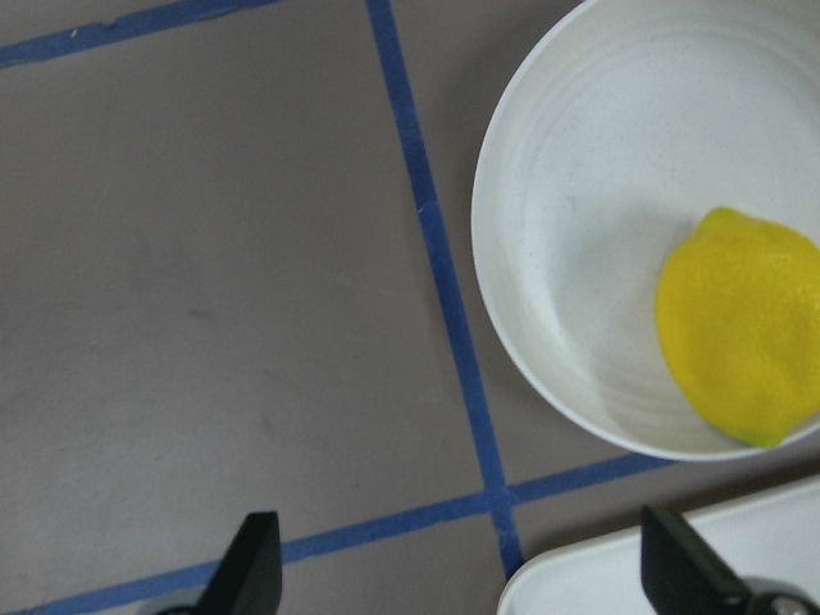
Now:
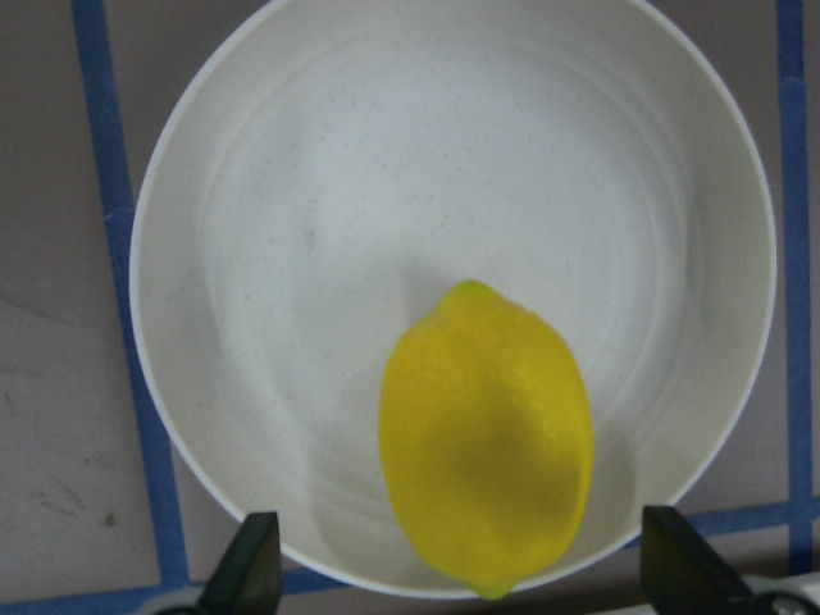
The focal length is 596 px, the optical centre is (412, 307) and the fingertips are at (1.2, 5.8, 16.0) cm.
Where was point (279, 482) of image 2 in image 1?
[578, 390]
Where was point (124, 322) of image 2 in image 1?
[441, 288]
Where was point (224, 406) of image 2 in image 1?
[529, 338]
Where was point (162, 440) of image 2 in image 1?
[475, 376]
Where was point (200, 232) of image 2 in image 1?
[498, 209]
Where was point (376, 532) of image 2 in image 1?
[655, 421]
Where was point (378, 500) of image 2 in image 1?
[651, 398]
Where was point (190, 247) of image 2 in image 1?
[494, 221]
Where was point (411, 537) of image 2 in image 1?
[700, 409]
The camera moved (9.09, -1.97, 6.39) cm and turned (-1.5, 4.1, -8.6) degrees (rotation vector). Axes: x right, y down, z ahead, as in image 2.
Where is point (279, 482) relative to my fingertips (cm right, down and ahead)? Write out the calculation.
Same point in image 1: (578, 390)
Lens distortion: small
With the camera's turn undone = (578, 390) rotated by (1.5, -4.1, 8.6) degrees = (520, 393)
Shift in x = 520 − 279 = 241 px
Pixels from centre = 520 − 412 = 108 px
Depth = (focal length × move right − pixels from centre × move ahead) / shift = (596 × 9.09 − 108 × 6.39) / 241 = (5417.64 − 690.12) / 241 = 4727.52 / 241 = 19.6 cm
Right of the camera = (x − centre x) × depth / focal length = (279 − 412) × 19.6 / 596 = -4.4 cm
Down from the camera = (y − centre y) × depth / focal length = (482 − 307) × 19.6 / 596 = 5.8 cm
Offset = (right, down, depth) − fingertips = (-4.4, 5.8, 19.6) − (1.2, 5.8, 16.0) = (-5.6, 0.0, 3.6) cm
Would the fingertips close on that exact spot? no
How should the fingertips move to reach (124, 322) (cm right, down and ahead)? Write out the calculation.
Same point in image 1: (441, 288)
Lens distortion: small
With the camera's turn undone = (441, 288) rotated by (1.5, -4.1, 8.6) degrees = (402, 274)
Shift in x = 402 − 124 = 278 px
Pixels from centre = 402 − 412 = -10 px
Depth = (focal length × move right − pixels from centre × move ahead) / shift = (596 × 9.09 − (-10) × 6.39) / 278 = (5417.64 − (-63.9)) / 278 = 5481.54 / 278 = 19.7 cm
Right of the camera = (x − centre x) × depth / focal length = (124 − 412) × 19.7 / 596 = -9.5 cm
Down from the camera = (y − centre y) × depth / focal length = (322 − 307) × 19.7 / 596 = 0.5 cm
Offset = (right, down, depth) − fingertips = (-9.5, 0.5, 19.7) − (1.2, 5.8, 16.0) = (-10.7, -5.3, 3.7) cm
Would the fingertips close on that exact spot? no
